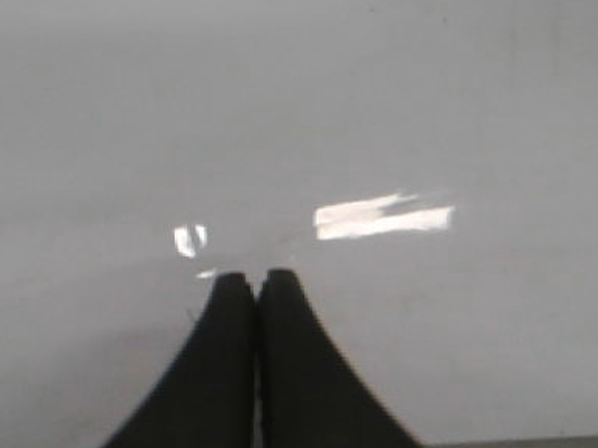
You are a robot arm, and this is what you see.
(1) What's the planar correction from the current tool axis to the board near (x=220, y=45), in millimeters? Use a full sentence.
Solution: Aligning the claw with the board near (x=220, y=45) in the gripper's frame takes 7 millimetres to the left and 32 millimetres up.
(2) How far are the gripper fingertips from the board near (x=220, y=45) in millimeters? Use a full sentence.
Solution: Right now, the board near (x=220, y=45) is 60 millimetres from the gripper tips.
